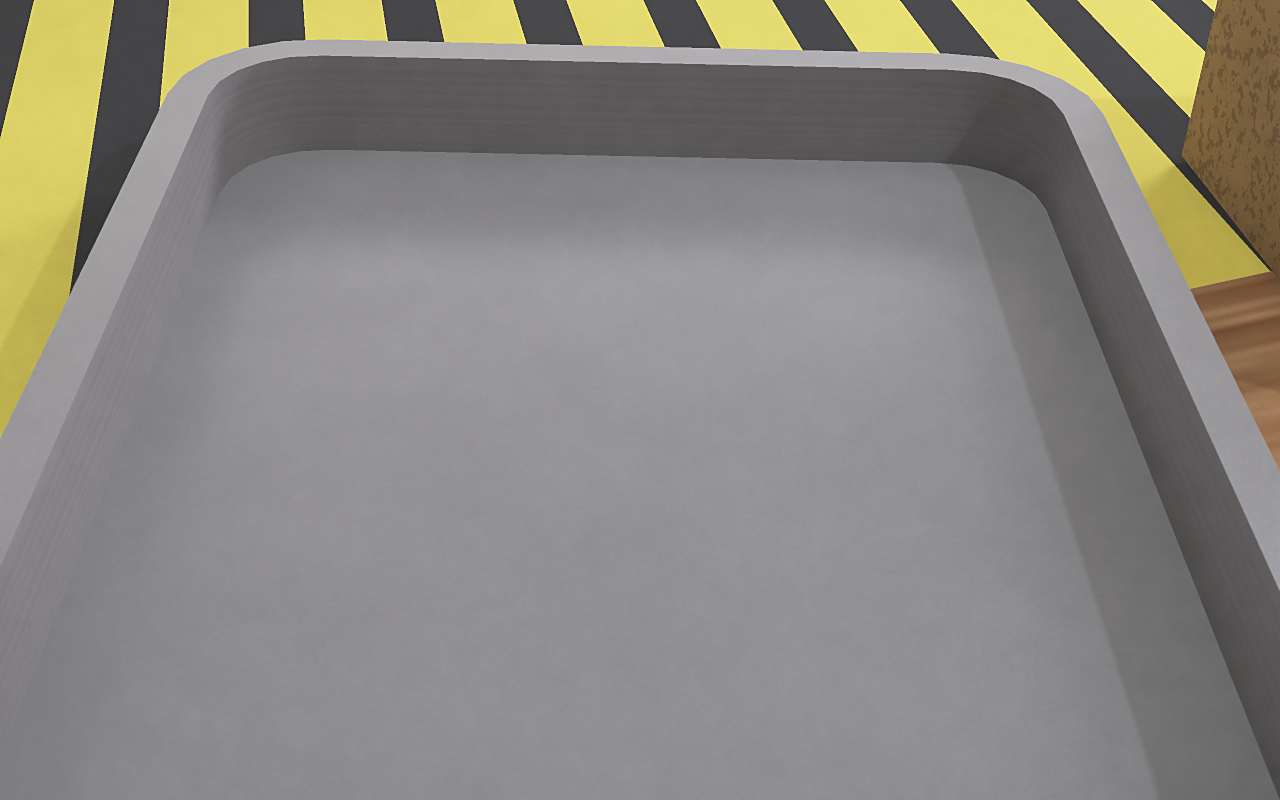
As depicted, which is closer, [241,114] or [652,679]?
[652,679]

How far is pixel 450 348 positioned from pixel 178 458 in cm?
4.9

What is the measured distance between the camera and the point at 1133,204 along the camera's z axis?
0.971 feet

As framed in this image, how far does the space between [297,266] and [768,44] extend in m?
0.140

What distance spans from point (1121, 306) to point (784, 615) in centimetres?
8.6

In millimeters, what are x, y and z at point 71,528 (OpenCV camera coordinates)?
(-78, 18, 242)

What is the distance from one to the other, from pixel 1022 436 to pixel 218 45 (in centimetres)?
21.2

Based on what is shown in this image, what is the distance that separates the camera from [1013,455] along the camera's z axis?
27.1cm

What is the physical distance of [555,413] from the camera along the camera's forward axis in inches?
10.90

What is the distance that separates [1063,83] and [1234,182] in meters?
0.038

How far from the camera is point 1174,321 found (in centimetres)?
26.6

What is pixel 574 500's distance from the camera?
0.850 ft

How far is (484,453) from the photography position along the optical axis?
268 millimetres

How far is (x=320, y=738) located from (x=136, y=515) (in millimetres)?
54

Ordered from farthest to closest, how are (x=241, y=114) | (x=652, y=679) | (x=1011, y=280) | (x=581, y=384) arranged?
1. (x=241, y=114)
2. (x=1011, y=280)
3. (x=581, y=384)
4. (x=652, y=679)

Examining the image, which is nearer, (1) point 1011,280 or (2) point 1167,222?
(1) point 1011,280

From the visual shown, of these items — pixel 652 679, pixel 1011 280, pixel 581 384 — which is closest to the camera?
pixel 652 679

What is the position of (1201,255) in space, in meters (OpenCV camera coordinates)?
(0.105, -0.027, 0.329)

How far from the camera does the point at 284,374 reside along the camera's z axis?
0.284 metres

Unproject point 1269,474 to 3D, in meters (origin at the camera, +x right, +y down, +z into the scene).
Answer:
(0.085, 0.010, 0.236)

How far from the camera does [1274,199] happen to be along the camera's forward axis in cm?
32.1

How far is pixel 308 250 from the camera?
31.5cm

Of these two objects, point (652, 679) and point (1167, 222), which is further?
point (1167, 222)
